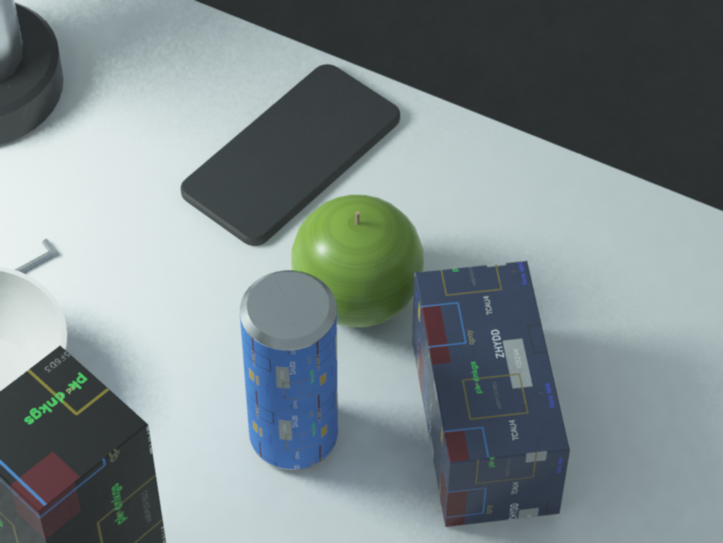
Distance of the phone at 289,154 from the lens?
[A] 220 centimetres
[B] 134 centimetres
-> B
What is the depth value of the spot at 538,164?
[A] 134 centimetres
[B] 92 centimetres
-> A
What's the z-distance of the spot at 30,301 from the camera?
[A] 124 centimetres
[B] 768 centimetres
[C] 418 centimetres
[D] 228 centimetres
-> A
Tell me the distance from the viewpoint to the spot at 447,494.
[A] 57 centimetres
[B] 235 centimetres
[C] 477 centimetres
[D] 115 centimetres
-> D
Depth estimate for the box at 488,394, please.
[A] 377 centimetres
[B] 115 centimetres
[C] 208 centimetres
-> B
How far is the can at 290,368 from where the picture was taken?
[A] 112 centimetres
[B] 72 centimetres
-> A
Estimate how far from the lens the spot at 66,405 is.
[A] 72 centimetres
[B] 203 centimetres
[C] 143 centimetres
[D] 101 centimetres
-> D
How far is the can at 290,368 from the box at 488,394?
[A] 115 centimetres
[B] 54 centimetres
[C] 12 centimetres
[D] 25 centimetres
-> C
